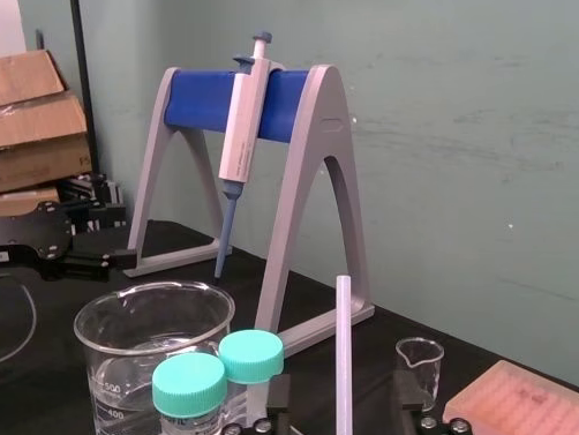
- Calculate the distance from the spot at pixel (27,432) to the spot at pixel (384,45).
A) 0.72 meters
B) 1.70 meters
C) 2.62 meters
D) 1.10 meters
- A)
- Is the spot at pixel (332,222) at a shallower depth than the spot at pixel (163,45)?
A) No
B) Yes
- B)
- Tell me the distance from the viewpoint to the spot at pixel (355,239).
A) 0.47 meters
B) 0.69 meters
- A)
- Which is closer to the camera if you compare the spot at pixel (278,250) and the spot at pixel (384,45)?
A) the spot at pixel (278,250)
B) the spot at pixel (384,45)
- A)
